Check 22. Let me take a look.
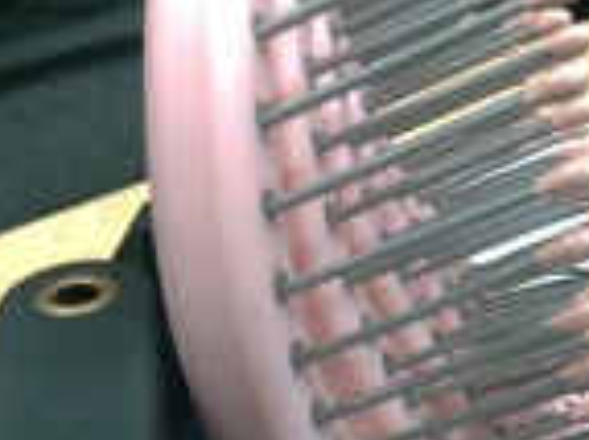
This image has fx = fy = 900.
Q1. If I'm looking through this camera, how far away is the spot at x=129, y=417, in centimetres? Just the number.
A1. 6.4

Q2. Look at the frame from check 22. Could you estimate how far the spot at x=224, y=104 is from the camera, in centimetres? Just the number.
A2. 7.2

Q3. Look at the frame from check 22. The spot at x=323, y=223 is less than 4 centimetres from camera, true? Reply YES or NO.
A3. NO

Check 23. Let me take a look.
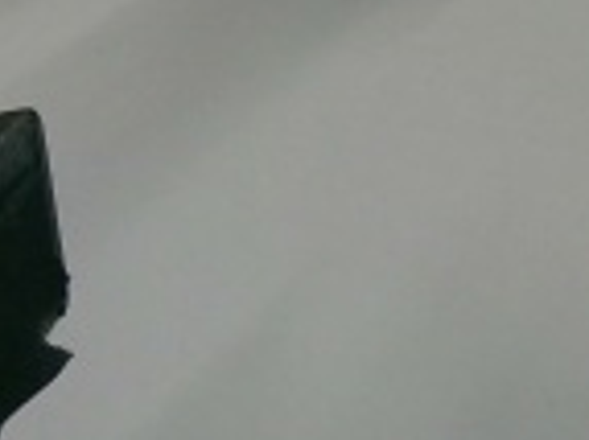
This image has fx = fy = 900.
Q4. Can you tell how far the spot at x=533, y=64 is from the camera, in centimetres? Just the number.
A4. 22.2

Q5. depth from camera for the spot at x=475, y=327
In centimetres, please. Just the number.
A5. 16.8

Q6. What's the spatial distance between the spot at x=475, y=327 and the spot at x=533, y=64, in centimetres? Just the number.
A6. 8.5

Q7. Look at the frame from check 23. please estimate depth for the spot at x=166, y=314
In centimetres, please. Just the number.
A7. 19.1

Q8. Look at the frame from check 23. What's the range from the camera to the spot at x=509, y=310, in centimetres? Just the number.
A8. 16.8

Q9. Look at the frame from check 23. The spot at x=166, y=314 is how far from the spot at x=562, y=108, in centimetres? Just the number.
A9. 10.2

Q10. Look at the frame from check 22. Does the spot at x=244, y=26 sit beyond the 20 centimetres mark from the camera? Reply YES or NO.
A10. NO

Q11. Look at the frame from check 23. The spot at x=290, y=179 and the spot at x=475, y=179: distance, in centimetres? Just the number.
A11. 4.4

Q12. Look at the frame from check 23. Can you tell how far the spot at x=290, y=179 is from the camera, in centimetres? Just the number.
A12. 21.2

